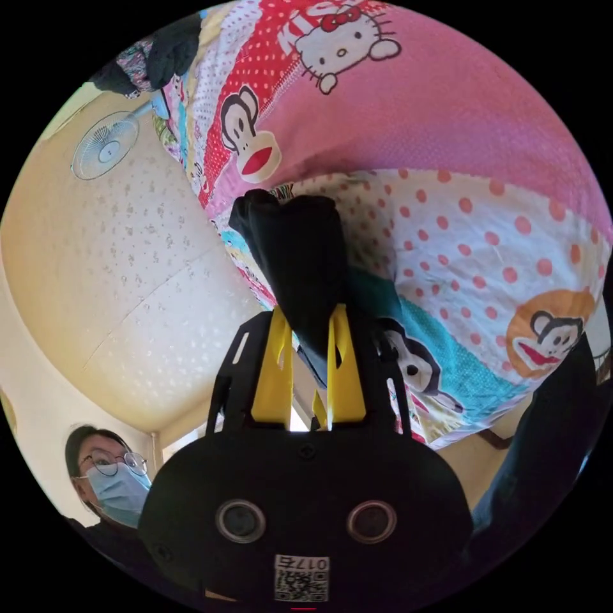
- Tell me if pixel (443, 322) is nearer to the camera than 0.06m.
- No
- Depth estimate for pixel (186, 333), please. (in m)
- 1.320m.
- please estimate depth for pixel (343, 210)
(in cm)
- 13.4cm or so.
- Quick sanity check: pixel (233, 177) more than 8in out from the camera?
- Yes
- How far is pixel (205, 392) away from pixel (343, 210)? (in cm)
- They're about 215.9cm apart.
